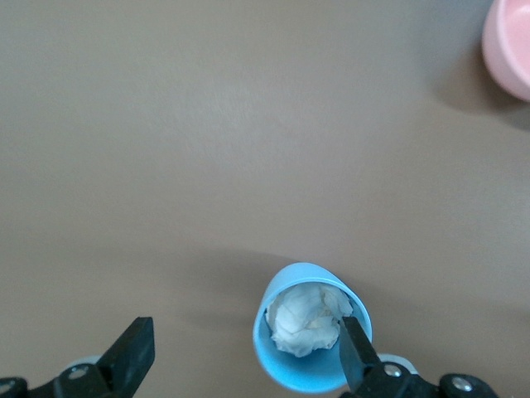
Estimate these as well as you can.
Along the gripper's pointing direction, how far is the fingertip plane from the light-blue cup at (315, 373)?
Still 6.3 centimeters.

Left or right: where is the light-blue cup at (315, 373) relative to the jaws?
The light-blue cup at (315, 373)? right.

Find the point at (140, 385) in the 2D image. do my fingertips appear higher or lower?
The fingertips are higher in the 2D image.

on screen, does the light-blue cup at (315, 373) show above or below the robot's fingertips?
The light-blue cup at (315, 373) appears below the robot's fingertips in the 2D image.

